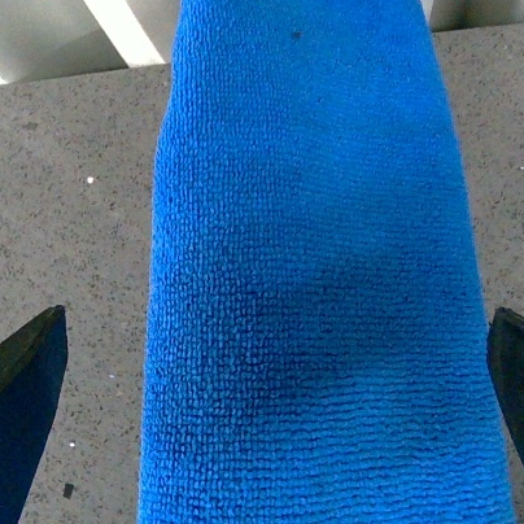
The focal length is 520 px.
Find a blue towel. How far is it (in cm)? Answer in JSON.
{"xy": [318, 388], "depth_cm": 13.4}
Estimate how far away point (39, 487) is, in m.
0.292
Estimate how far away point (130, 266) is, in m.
0.330
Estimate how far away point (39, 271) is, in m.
0.345
